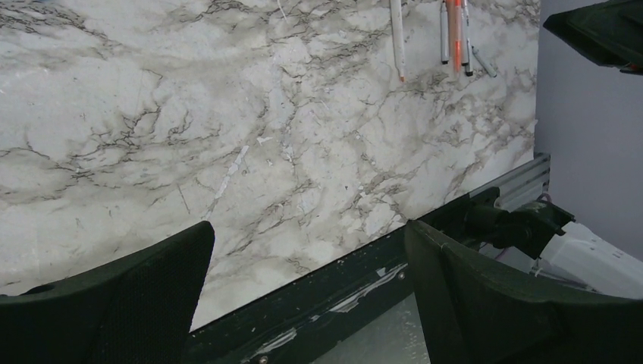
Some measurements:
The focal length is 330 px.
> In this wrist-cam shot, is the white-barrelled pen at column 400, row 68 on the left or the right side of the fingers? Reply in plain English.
Should be right.
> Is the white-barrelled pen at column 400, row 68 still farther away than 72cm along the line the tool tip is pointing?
no
